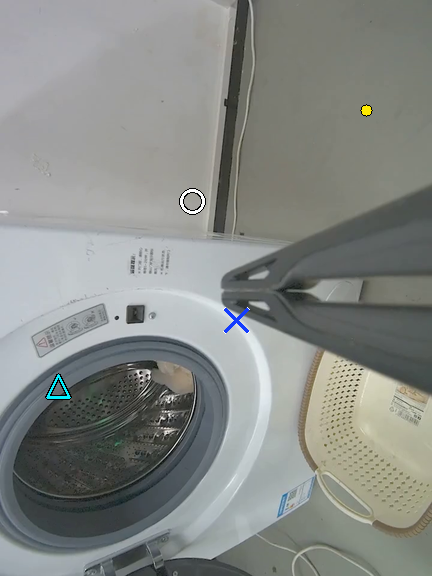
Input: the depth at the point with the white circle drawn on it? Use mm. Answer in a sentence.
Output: The camera depth at the point with the white circle drawn on it is 928 mm.
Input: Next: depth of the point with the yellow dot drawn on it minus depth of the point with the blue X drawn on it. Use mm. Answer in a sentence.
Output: The point with the yellow dot drawn on it is more remote from the camera than the point with the blue X drawn on it by 168 mm.
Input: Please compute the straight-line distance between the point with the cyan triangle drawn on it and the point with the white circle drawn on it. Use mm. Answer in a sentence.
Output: The Euclidean distance from the point with the cyan triangle drawn on it to the point with the white circle drawn on it measures 721 mm.
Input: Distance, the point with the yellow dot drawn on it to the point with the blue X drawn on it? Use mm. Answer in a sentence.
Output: distance from the point with the yellow dot drawn on it to the point with the blue X drawn on it is roughly 521 mm
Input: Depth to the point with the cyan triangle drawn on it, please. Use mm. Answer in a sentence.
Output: From where the picture was taken, the point with the cyan triangle drawn on it is about 323 mm away.
